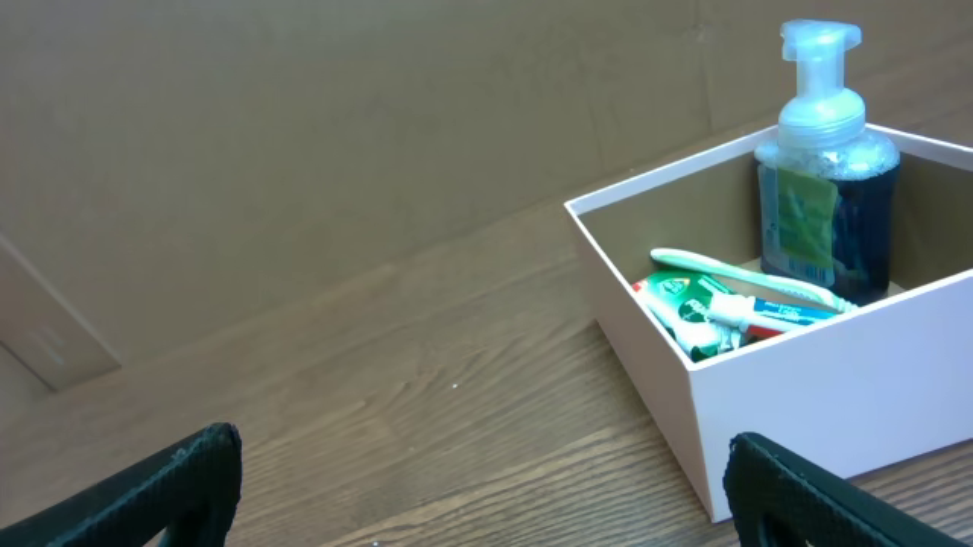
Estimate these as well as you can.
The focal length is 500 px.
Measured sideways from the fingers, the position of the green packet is 129 millimetres to the right.
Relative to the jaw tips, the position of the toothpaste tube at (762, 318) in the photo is higher.
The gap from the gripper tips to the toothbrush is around 299 millimetres.
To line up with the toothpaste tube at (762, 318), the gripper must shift right.
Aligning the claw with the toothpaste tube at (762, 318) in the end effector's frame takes 156 millimetres to the right and 73 millimetres down.
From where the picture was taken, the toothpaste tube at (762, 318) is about 279 millimetres away.
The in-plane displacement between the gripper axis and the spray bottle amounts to 193 millimetres to the right and 9 millimetres up.
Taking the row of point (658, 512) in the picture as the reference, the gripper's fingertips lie above it.
